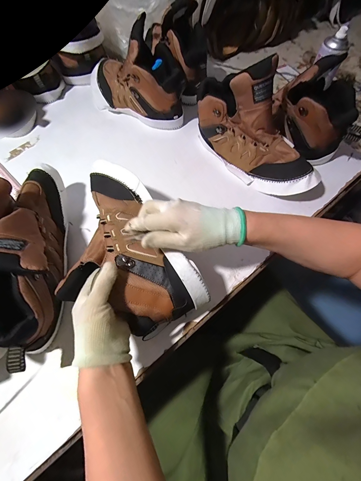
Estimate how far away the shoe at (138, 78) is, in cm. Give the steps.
Edge pixels: (145, 12), (145, 124)
Actual size across the line of sight ≈ 26.3 cm
Apparent size = 124 - 12 = 112 px
Focal length ≈ 230 px
Distance from the camera = focal length · actual size / apparent size = 230 · 26.3 / 112 = 54.0 cm
